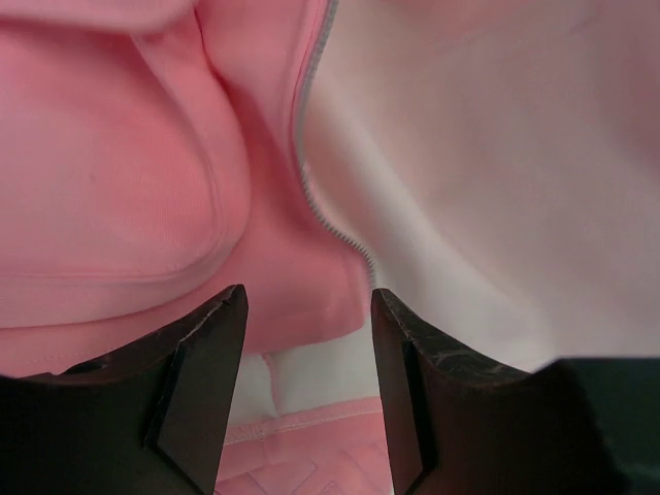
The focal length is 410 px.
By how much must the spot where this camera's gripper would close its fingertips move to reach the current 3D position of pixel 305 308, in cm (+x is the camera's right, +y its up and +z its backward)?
(-0.1, -0.7, -1.6)

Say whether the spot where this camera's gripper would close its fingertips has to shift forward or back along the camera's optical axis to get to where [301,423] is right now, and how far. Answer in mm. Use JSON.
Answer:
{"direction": "forward", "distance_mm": 25}

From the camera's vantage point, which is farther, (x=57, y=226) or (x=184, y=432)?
(x=57, y=226)

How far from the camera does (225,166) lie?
0.479 feet

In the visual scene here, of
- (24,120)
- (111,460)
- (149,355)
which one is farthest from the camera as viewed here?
(24,120)

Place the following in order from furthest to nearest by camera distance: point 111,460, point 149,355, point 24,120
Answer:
1. point 24,120
2. point 149,355
3. point 111,460

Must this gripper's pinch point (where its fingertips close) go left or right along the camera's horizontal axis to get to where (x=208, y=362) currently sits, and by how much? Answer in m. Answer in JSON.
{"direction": "left", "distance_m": 0.024}

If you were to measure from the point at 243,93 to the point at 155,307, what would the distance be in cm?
8.3

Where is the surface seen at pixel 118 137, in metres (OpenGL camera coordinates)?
(-0.070, 0.039, -0.137)

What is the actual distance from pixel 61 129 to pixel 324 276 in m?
0.10

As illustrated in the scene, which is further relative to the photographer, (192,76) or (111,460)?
(192,76)

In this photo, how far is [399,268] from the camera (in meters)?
0.18

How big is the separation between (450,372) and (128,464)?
0.188 feet

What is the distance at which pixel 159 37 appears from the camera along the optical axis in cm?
13.5

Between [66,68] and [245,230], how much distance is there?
7.9cm

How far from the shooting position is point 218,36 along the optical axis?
140mm

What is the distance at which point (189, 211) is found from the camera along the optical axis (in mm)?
142

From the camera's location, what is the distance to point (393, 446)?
0.339 ft

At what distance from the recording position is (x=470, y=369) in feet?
0.25

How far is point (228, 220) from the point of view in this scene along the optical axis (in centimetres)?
14.7

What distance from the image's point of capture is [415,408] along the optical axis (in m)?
0.08

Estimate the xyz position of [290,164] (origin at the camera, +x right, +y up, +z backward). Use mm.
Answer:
(-11, 31, -146)

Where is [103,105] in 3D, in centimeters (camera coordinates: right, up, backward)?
(-7.4, 4.9, -13.6)

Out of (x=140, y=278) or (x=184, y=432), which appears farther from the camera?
(x=140, y=278)

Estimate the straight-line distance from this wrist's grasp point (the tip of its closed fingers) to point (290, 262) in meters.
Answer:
0.02

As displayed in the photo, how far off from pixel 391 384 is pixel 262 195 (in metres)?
0.09

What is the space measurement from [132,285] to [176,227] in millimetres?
24
